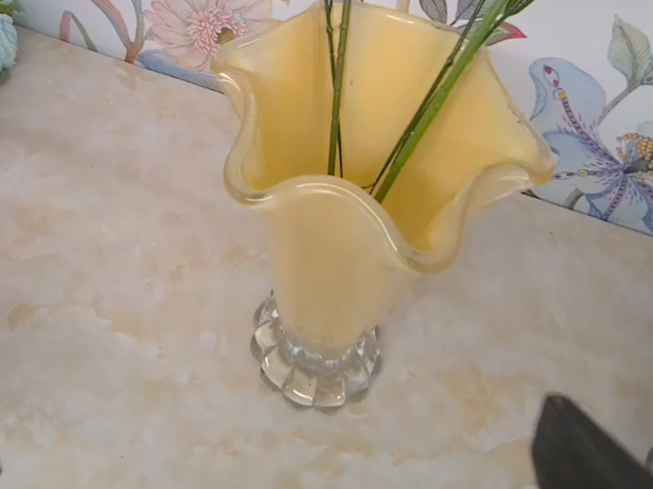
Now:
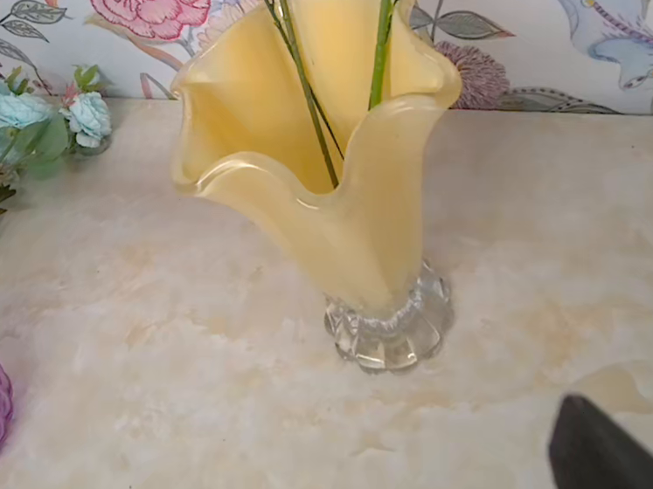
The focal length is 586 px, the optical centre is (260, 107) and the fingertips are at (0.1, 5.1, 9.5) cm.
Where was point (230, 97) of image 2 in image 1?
[272, 95]
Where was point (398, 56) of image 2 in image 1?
[483, 114]
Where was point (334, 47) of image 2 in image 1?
[382, 74]
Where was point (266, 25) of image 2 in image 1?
[318, 28]
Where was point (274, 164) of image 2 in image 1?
[374, 204]
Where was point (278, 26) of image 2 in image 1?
[328, 33]
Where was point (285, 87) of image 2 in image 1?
[315, 99]
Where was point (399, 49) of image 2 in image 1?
[487, 108]
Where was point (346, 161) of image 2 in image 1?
[449, 218]
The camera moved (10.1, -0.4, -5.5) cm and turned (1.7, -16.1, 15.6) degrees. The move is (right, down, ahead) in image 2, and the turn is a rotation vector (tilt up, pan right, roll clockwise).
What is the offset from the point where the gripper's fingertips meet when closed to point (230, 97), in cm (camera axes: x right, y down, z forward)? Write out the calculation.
Match in image 1: (272, 95)
Lens distortion: small
Without the rotation = (272, 95) rotated by (-1.7, 16.1, -15.6) degrees = (439, 86)
Shift in x = 439 − 230 = 209 px
Pixels from centre = 439 − 260 = 179 px
Depth = (focal length × move right − pixels from centre × move ahead) ÷ shift = (586 × 10.1 − 179 × (-5.5)) ÷ 209 = (5918.6 − (-984.5)) ÷ 209 = 6903.1 ÷ 209 = 33.0 cm
Right of the camera = (x − centre x) × depth ÷ focal length = (230 − 260) × 33.0 ÷ 586 = -1.7 cm
Down from the camera = (y − centre y) × depth ÷ focal length = (97 − 107) × 33.0 ÷ 586 = -0.6 cm
Offset = (right, down, depth) − fingertips = (-1.7, -0.6, 33.0) − (0.1, 5.1, 9.5) = (-1.8, -5.7, 23.5) cm
Is that point where the fingertips would close? no
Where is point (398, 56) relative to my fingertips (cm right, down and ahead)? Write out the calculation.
Match in image 1: (483, 114)
Lens distortion: small
Without the rotation = (483, 114) rotated by (-1.7, 16.1, -15.6) degrees = (693, 39)
Shift in x = 693 − 398 = 295 px
Pixels from centre = 693 − 260 = 433 px
Depth = (focal length × move right − pixels from centre × move ahead) ÷ shift = (586 × 10.1 − 433 × (-5.5)) ÷ 295 = (5918.6 − (-2381.5)) ÷ 295 = 8300.1 ÷ 295 = 28.1 cm
Right of the camera = (x − centre x) × depth ÷ focal length = (398 − 260) × 28.1 ÷ 586 = 6.6 cm
Down from the camera = (y − centre y) × depth ÷ focal length = (56 − 107) × 28.1 ÷ 586 = -2.4 cm
Offset = (right, down, depth) − fingertips = (6.6, -2.4, 28.1) − (0.1, 5.1, 9.5) = (6.5, -7.5, 18.6) cm
Is that point where the fingertips would close? no
